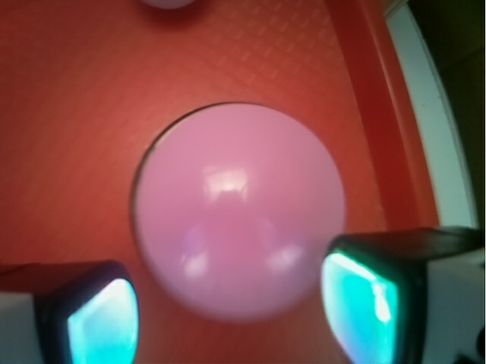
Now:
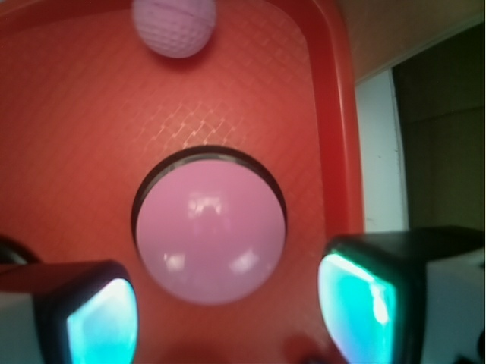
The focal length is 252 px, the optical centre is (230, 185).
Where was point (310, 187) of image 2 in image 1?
[352, 147]
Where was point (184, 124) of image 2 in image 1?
[188, 87]
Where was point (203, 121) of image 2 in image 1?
[211, 81]
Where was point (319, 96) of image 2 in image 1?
[344, 38]
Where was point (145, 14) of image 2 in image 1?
out of view
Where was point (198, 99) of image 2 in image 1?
[202, 57]
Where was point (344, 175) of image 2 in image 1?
[395, 122]
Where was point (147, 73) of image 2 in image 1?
[139, 35]
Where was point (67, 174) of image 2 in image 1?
[53, 164]
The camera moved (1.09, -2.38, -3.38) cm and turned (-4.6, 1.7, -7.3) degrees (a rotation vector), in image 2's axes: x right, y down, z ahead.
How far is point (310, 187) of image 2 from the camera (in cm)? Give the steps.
In image 1: (352, 147)
Lens distortion: small
Corrected for the turn = (352, 147) rotated by (4.6, -1.7, 7.3) degrees = (350, 142)
Shift in y = 142 − 187 = -45 px
Pixels from centre = 142 − 185 = -43 px
Depth = (focal length × move down − pixels from centre × move ahead) ÷ shift = (252 × (-2.38) − (-43) × (-3.38)) ÷ (-45) = (-599.76 − 145.34) ÷ (-45) = -745.1 ÷ (-45) = 16.6 cm
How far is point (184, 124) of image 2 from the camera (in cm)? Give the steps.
In image 1: (188, 87)
Lens distortion: small
Corrected for the turn = (188, 87) rotated by (4.6, -1.7, 7.3) degrees = (193, 57)
Shift in y = 57 − 124 = -67 px
Pixels from centre = 57 − 185 = -128 px
Depth = (focal length × move down − pixels from centre × move ahead) ÷ shift = (252 × (-2.38) − (-128) × (-3.38)) ÷ (-67) = (-599.76 − 432.64) ÷ (-67) = -1032.4 ÷ (-67) = 15.4 cm
